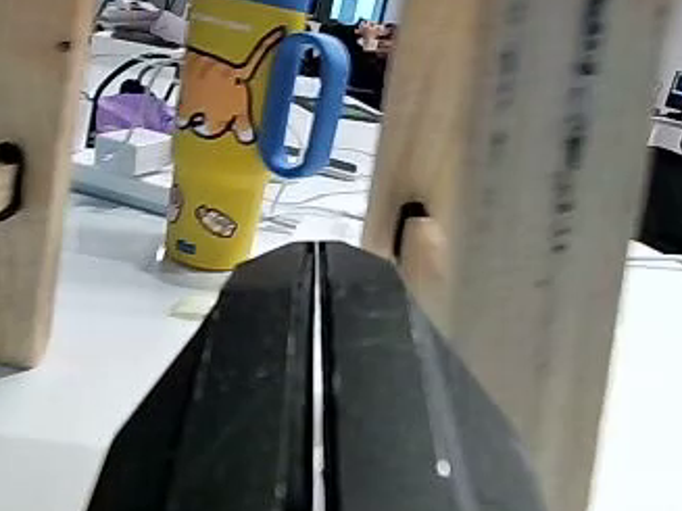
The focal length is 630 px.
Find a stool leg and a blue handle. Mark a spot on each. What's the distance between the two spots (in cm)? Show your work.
Stool leg: at (526, 55), depth ≈ 11.7 cm
Blue handle: at (280, 99), depth ≈ 42.7 cm
Difference in the image plane ≈ 7.7 cm
Depth difference = 42.7 − 11.7 = 31.0 cm
Straight-line distance = √(difference in the image plane² + depth difference²) = √(7.7² + 31.0²) = 31.9 cm
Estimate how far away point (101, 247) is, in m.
0.464
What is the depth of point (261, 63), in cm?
42.1
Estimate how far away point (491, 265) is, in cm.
12.4
